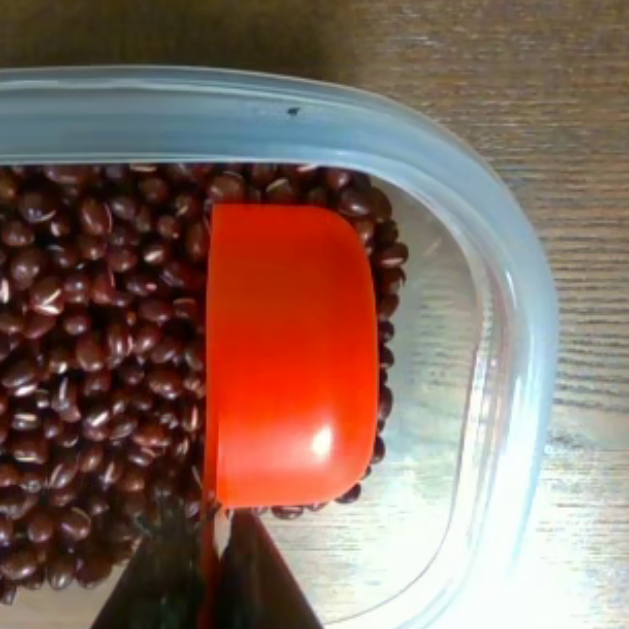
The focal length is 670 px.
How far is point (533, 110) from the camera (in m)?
0.160
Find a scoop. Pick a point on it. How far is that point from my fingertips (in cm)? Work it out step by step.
Where the fingertips would meet: at (215, 543), depth ≈ 9.5 cm
Scoop: at (289, 298), depth ≈ 10.8 cm
Ahead = object depth - fingertip depth = 10.8 - 9.5 = 1.3 cm
Right of the fingertips ≈ 1.2 cm
Down from the fingertips ≈ -3.5 cm
Total distance = √(ahead² + right² + down²) = √(1.3² + 1.2² + (-3.5)²) = 3.9 cm
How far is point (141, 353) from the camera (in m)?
0.128
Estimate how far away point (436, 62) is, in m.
0.157
